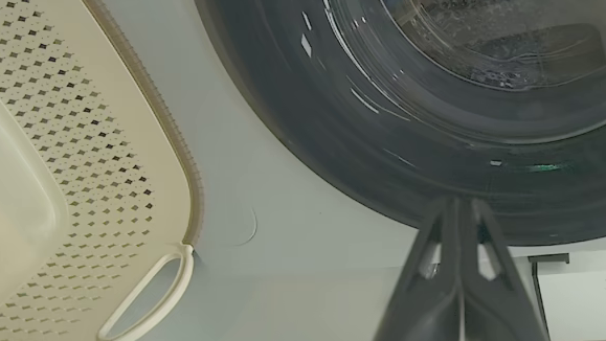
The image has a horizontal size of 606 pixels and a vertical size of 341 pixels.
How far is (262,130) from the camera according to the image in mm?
478

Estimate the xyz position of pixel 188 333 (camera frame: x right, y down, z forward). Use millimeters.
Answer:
(-142, 213, 734)

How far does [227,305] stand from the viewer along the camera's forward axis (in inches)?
32.08

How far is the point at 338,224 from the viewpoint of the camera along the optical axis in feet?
1.671

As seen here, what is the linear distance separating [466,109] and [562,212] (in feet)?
0.410

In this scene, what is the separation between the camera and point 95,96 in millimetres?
450

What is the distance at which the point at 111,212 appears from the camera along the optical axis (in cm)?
46.9

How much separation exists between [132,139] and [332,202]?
17.4 centimetres

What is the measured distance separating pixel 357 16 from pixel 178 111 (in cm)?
18.7

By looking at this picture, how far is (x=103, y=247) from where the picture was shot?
1.528ft

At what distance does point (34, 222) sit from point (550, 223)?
423 millimetres

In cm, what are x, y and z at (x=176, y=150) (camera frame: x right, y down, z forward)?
(-10.0, -1.7, 46.8)

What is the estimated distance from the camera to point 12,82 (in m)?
0.458

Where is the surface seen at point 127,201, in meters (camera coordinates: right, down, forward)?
(-0.137, 0.025, 0.468)

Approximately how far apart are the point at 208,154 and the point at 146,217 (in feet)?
0.272

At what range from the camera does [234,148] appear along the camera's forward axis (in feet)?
1.643

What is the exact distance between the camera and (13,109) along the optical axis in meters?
0.470

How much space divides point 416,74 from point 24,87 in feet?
1.008
